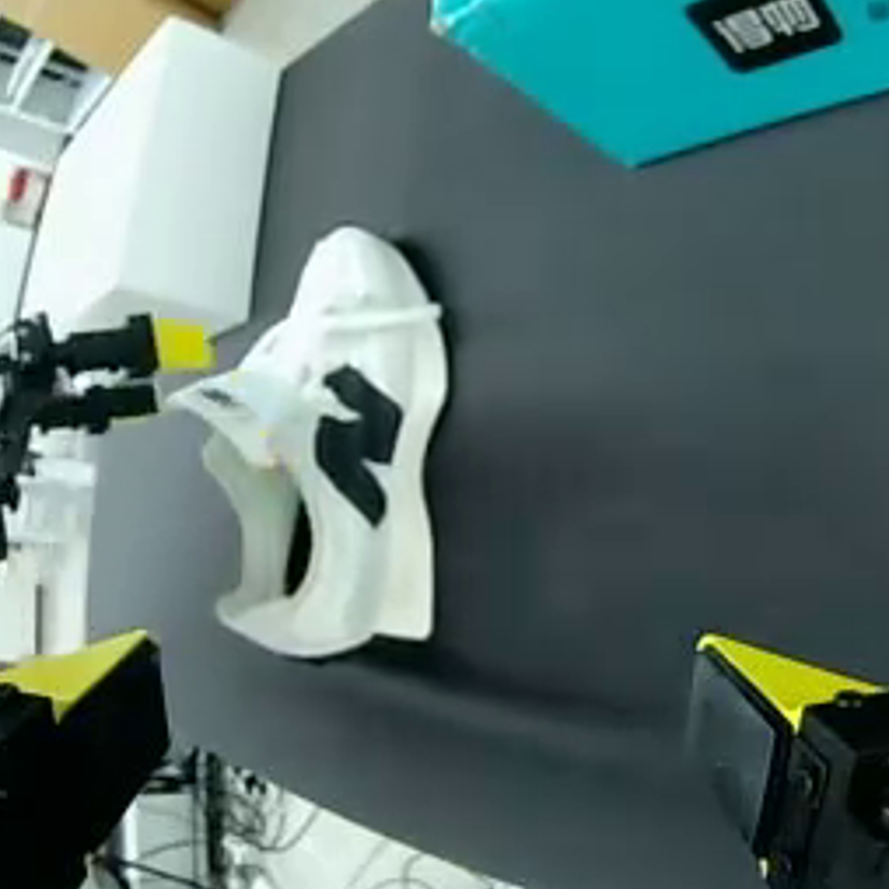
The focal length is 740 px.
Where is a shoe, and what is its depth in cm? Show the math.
Position in the image: (323, 421)
Opposite edges: (208, 442), (428, 442)
Size in the image = 428 - 208 = 220 px
Actual size ≈ 13.9 cm
Depth = focal length * actual size / size in the image = 740 * 13.9 / 220 = 46.8 cm
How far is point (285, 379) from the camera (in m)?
0.435
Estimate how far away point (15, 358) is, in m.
0.306
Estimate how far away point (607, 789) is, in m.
0.333
